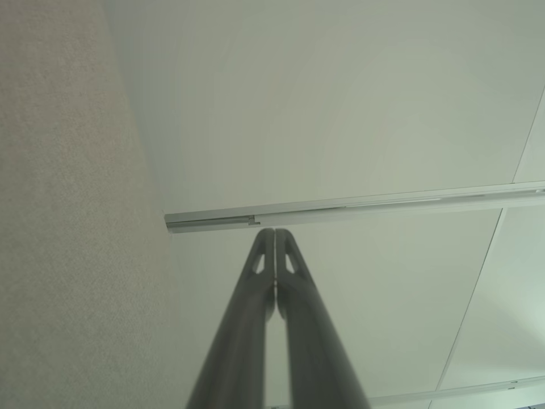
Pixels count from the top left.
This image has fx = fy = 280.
Guess how far the spot at (313, 100) is from the lens.
a) 605 mm
b) 369 mm
Answer:
a)
From where the camera is, is the spot at (113, 371) the more distant one compared to the spot at (55, 330)?
a) Yes
b) No
Answer:
a)
Distance from camera to the spot at (147, 368) minus distance to the spot at (58, 17): what is it?
a) 93 mm
b) 58 mm
Answer:
a)
The spot at (58, 17) from the spot at (313, 100), distance?
a) 467 mm
b) 994 mm
Answer:
a)
How far is the spot at (457, 350) from where the picture was taken?
a) 670 mm
b) 1072 mm
Answer:
b)
What's the distance from my viewpoint to the spot at (222, 219)?
a) 248 mm
b) 435 mm
c) 763 mm
Answer:
c)
Give me the direct distance from the spot at (457, 350) to the spot at (222, 219).
a) 1051 mm
b) 4692 mm
c) 9913 mm
d) 2221 mm
Answer:
a)
